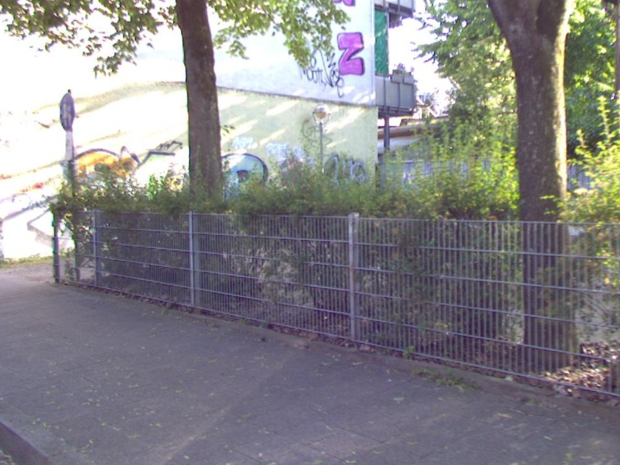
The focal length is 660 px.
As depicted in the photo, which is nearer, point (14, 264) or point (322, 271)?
point (322, 271)

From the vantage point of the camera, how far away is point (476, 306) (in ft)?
16.8

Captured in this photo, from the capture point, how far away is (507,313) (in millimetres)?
5297

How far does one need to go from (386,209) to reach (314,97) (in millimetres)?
13385

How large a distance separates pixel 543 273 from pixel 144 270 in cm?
565

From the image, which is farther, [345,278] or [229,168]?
[229,168]

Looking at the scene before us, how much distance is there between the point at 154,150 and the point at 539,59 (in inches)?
479

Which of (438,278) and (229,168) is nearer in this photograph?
(438,278)

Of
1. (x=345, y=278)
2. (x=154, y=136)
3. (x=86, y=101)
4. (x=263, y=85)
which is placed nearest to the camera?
(x=345, y=278)

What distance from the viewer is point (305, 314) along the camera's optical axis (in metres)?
7.18

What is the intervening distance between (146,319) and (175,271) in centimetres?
63

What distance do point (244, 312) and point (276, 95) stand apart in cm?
1113

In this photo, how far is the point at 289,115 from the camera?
18.1m

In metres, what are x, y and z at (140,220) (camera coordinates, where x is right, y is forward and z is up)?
(-2.06, 8.26, 0.14)

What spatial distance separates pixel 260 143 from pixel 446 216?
42.7 ft

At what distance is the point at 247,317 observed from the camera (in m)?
7.51

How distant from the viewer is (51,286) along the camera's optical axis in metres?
11.5

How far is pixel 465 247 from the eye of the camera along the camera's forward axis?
4952 mm

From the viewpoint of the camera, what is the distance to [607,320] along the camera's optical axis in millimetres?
3894

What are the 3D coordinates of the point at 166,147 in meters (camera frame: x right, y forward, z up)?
(-3.34, 15.78, 1.96)

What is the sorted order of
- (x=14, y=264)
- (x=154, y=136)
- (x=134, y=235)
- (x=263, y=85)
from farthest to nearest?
(x=263, y=85)
(x=154, y=136)
(x=14, y=264)
(x=134, y=235)

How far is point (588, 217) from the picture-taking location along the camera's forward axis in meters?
4.34

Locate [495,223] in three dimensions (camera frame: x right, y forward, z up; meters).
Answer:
(1.43, 4.96, 0.06)
